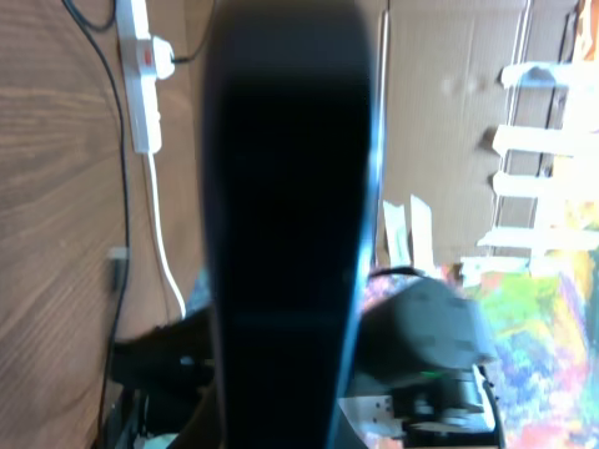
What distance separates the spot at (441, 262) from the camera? 1097 millimeters
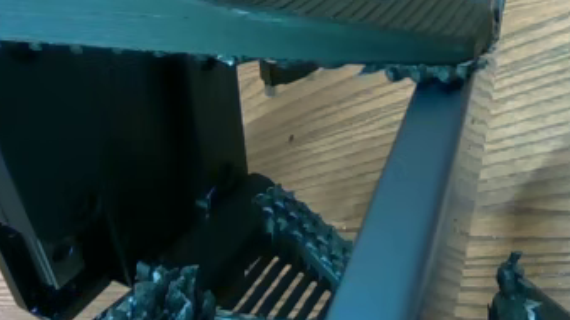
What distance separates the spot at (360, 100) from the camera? 327 millimeters
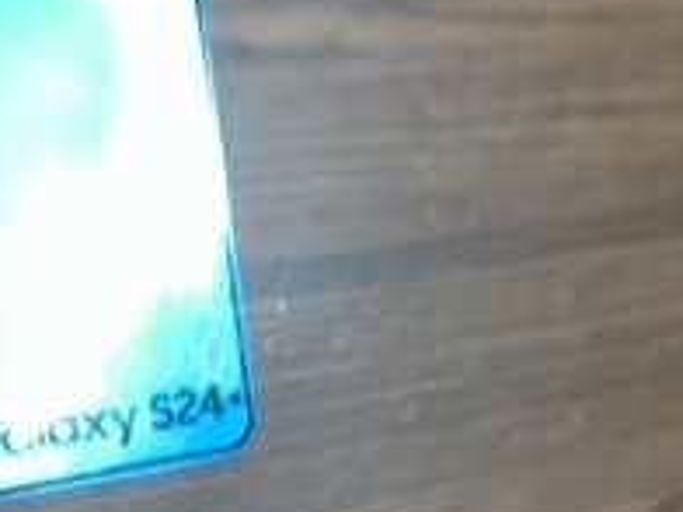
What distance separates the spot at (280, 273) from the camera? 319 millimeters
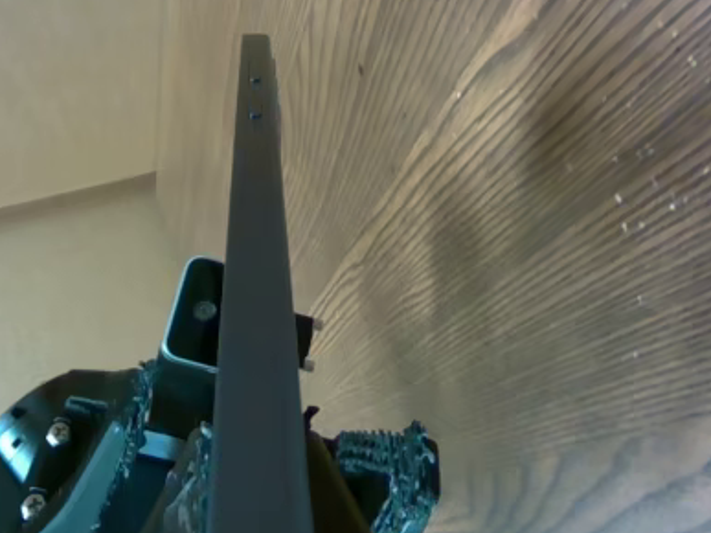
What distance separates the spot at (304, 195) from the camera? 456 millimeters
